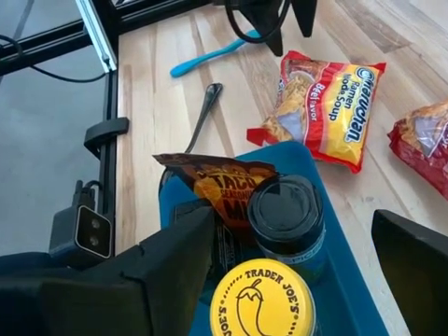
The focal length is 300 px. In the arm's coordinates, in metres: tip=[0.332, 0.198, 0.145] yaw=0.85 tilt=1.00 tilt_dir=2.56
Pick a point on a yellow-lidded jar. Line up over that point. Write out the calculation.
Yellow-lidded jar: pixel (261, 299)
Spot straight below the gripper: (323, 308)
Gap right in the image: about -0.022 m
Gap up in the image: about -0.016 m, after correcting for the viewing angle (in raw pixels, the point is above the landing spot)
Image right, in the arm's axes = (cos(yaw), sin(yaw)) = (cos(0.85), sin(0.85)) = (0.660, 0.751)
Image up, in the arm's axes = (-sin(yaw), cos(yaw)) = (-0.751, 0.660)
Move = gap right * image right + gap up * image up = -0.022 * (0.660, 0.751) + (-0.016) * (-0.751, 0.660) = (-0.003, -0.027) m
New position = tip + move = (0.332, 0.198) + (-0.003, -0.027) = (0.329, 0.171) m
Length of the move = sqrt((-0.003)^2 + (-0.027)^2) = 0.027 m
Already lined up (within 0.02 m)? 0.027 >= 0.02, so no
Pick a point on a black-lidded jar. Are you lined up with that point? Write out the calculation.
Black-lidded jar: pixel (287, 220)
Spot straight below the gripper: (323, 308)
Gap right in the image: about -0.010 m
Gap up in the image: about 0.027 m
Image right, in the arm's axes = (cos(yaw), sin(yaw)) = (cos(0.85), sin(0.85)) = (0.660, 0.751)
Image up, in the arm's axes = (-sin(yaw), cos(yaw)) = (-0.751, 0.660)
Move = gap right * image right + gap up * image up = -0.010 * (0.660, 0.751) + 0.027 * (-0.751, 0.660) = (-0.027, 0.010) m
New position = tip + move = (0.332, 0.198) + (-0.027, 0.010) = (0.305, 0.208) m
Length of the move = sqrt((-0.027)^2 + 0.010^2) = 0.029 m
Lined up (within 0.02 m)? 0.029 >= 0.02, so no
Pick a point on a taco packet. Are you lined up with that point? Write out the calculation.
Taco packet: pixel (214, 182)
Spot straight below the gripper: (323, 308)
Gap right in the image: about -0.061 m
Gap up in the image: about 0.066 m
Image right, in the arm's axes = (cos(yaw), sin(yaw)) = (cos(0.85), sin(0.85)) = (0.660, 0.751)
Image up, in the arm's axes = (-sin(yaw), cos(yaw)) = (-0.751, 0.660)
Move = gap right * image right + gap up * image up = -0.061 * (0.660, 0.751) + 0.066 * (-0.751, 0.660) = (-0.090, -0.002) m
New position = tip + move = (0.332, 0.198) + (-0.090, -0.002) = (0.242, 0.196) m
Length of the move = sqrt((-0.090)^2 + (-0.002)^2) = 0.090 m
Lined up (within 0.02 m)? 0.090 >= 0.02, so no
